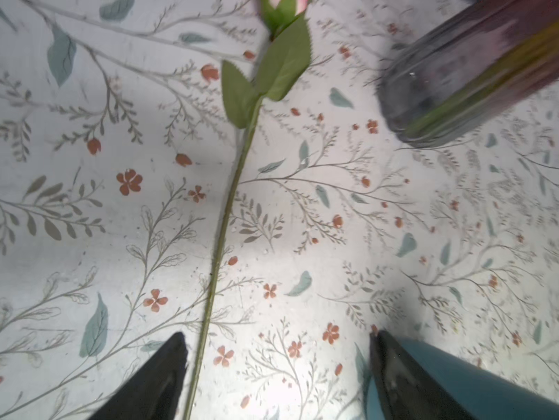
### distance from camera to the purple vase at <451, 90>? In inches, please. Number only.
8

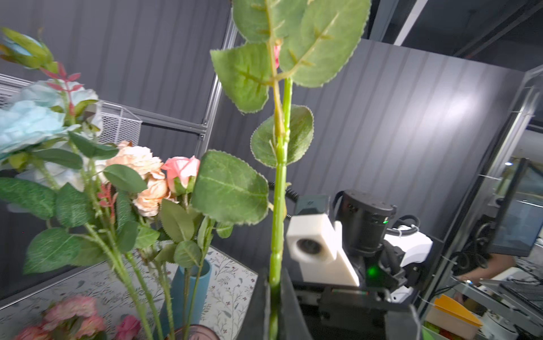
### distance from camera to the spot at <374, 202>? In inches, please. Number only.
9

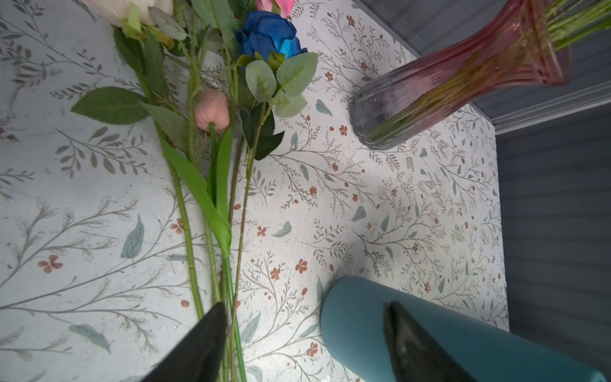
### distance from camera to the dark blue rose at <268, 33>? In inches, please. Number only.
8

